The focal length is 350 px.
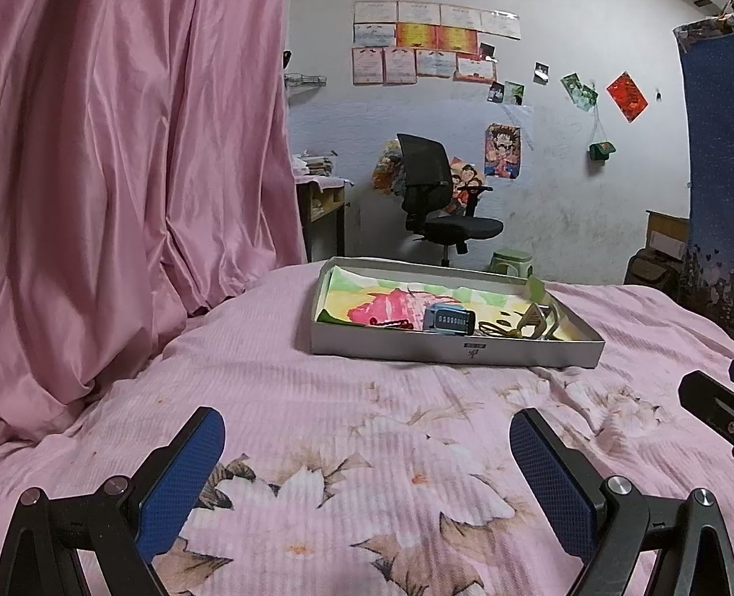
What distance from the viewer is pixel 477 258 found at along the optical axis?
88.82 inches

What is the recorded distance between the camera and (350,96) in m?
2.025

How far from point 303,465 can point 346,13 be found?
2613mm

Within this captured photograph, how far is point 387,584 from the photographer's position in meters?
0.110

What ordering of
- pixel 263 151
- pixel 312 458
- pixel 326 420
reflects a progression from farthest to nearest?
pixel 263 151, pixel 326 420, pixel 312 458

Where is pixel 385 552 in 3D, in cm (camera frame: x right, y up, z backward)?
(0.8, -11.2, -12.6)

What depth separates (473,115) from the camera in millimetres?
2010

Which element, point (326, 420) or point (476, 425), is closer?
point (326, 420)

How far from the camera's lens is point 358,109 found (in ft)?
6.730

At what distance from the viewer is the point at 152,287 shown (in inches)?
20.70

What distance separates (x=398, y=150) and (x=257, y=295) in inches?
75.45

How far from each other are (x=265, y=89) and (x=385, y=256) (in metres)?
1.442

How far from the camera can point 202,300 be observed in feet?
2.482

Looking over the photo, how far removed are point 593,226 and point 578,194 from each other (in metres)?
0.262

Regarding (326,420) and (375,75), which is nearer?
(326,420)

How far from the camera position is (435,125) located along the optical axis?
2.054 m

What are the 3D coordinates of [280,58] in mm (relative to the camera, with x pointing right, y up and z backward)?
(-323, 901, -1070)

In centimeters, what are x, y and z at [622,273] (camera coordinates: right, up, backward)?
(199.1, 21.5, -222.6)

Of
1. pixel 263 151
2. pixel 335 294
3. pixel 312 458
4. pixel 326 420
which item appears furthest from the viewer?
pixel 263 151

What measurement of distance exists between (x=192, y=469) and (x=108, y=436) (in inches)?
7.18

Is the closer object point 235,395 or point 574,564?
point 574,564

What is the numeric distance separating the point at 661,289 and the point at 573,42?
6.345 feet

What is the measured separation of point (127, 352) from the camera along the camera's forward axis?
1.335 ft
